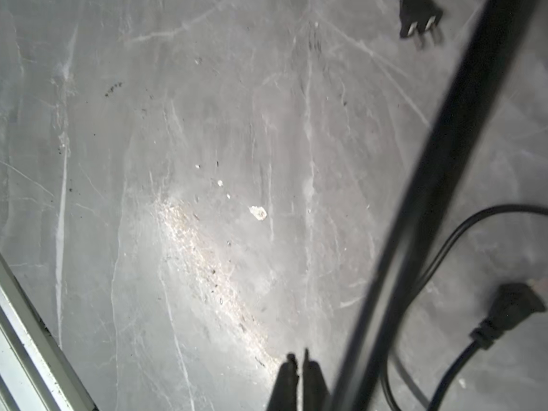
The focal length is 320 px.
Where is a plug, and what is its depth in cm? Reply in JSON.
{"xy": [515, 304], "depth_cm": 20.9}
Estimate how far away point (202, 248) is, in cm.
24.4
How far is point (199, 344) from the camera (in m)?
0.242
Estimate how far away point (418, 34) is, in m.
0.227
